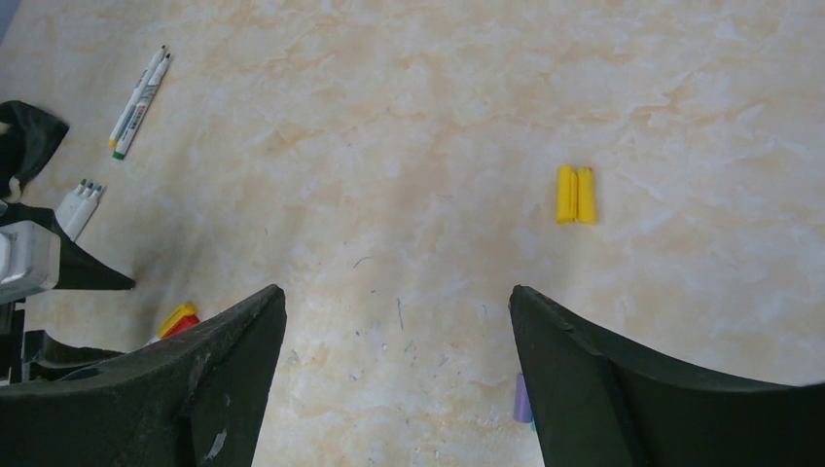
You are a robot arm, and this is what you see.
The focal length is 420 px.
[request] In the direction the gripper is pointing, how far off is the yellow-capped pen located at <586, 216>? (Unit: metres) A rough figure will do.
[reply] 0.12 m.
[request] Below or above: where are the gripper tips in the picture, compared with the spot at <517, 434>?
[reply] Above.
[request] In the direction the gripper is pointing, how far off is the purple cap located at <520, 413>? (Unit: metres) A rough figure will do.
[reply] 0.01 m.
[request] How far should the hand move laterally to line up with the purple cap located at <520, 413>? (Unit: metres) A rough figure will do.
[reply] Right 0.08 m.
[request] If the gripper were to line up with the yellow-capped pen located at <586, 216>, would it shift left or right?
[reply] Right.
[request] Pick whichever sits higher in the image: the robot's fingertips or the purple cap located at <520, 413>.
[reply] The robot's fingertips.
